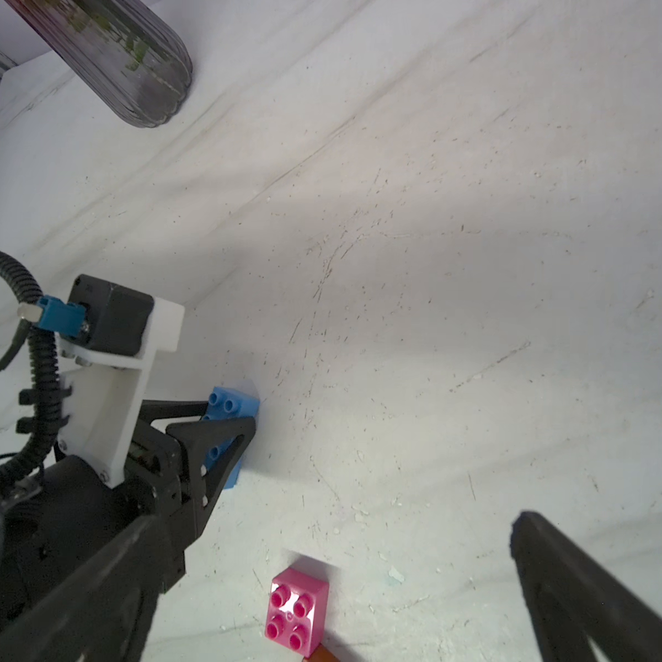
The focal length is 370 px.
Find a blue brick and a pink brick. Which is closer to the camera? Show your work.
Blue brick: at (228, 403), depth ≈ 28.3 cm
Pink brick: at (294, 628), depth ≈ 22.5 cm
Compare the depths: 22.5 < 28.3
Closer: pink brick
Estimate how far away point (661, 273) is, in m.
0.207
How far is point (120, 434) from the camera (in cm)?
18.3
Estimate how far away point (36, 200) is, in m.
0.505
